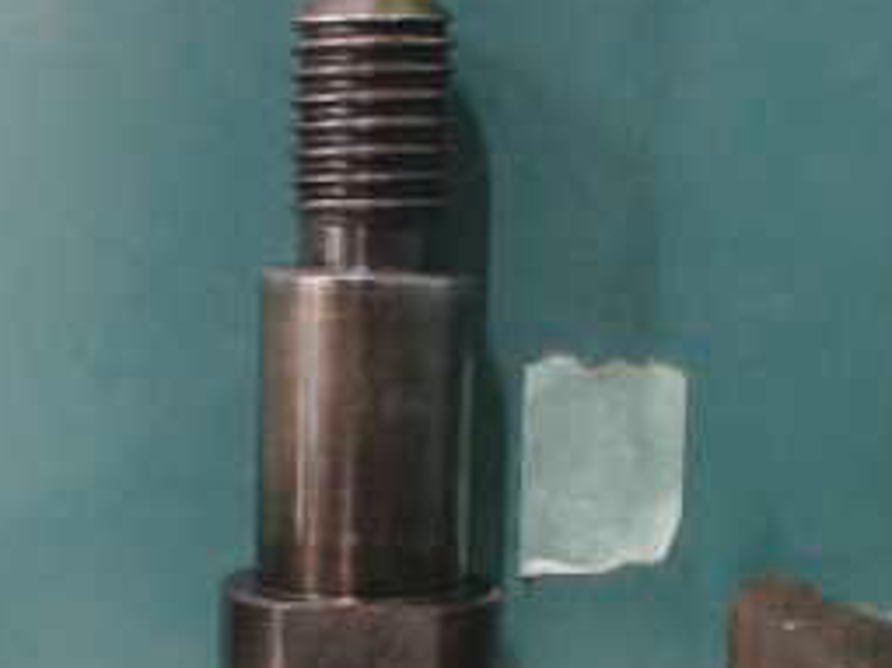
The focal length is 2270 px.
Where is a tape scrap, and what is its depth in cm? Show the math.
Pixel: (603, 459)
Endpoints: (597, 574), (606, 361)
Apparent size = √((606 − 597)² + (574 − 361)²) = 213 px
Physical size ≈ 1.6 cm
Depth = focal length × physical size ÷ apparent size = 2270 × 1.6 ÷ 213 = 17.1 cm
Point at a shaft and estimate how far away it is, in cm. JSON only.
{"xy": [365, 620], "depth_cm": 15.1}
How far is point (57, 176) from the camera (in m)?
0.160
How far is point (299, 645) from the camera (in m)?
0.151
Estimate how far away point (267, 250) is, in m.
0.161
